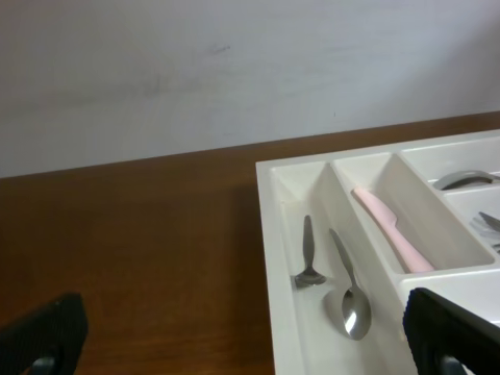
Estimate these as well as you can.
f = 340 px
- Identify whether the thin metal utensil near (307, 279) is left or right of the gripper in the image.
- Right for the thin metal utensil near (307, 279).
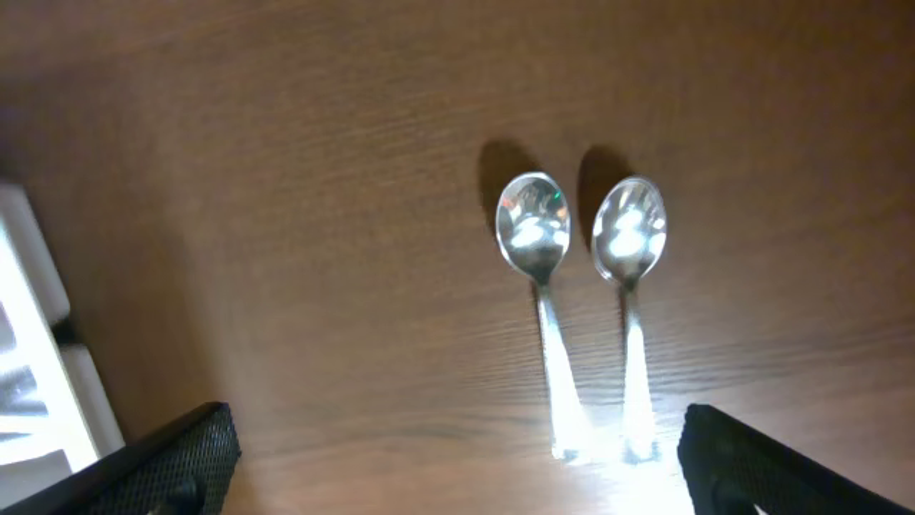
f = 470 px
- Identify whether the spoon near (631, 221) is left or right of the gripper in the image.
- Right for the spoon near (631, 221).
